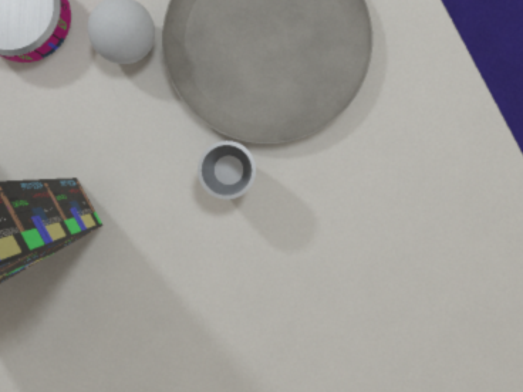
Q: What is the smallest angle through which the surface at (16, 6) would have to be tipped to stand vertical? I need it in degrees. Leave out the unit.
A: 90
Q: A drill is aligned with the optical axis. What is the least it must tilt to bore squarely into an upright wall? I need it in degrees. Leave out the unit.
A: 86
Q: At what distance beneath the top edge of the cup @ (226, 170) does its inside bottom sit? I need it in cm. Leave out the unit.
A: 5.0
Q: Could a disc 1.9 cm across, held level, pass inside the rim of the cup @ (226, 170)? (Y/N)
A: Y
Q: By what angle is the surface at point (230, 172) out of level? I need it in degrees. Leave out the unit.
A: 0
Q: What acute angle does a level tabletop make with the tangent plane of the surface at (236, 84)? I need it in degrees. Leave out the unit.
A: 0
